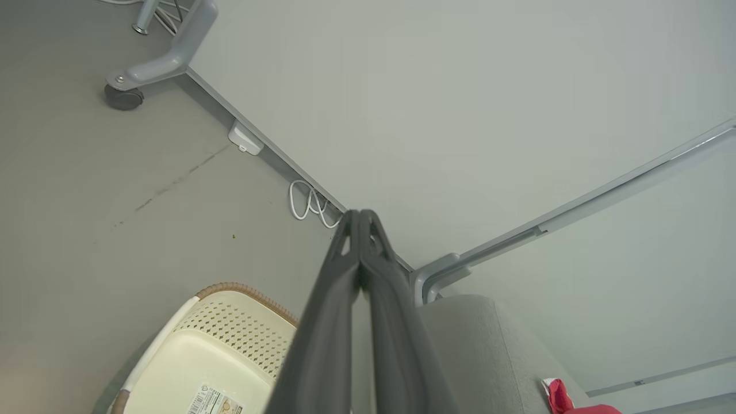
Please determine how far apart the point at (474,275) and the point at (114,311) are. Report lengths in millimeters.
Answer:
The distance is about 969 millimeters.
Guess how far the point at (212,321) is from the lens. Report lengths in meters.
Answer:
0.450 meters from the camera.
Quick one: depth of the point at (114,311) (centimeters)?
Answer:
The camera is 40.0 centimeters from the point at (114,311).
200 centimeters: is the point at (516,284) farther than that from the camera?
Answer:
No.
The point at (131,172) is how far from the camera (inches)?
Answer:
The point at (131,172) sits about 20.7 inches away.
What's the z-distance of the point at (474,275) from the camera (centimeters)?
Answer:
I'd estimate 99.6 centimeters.
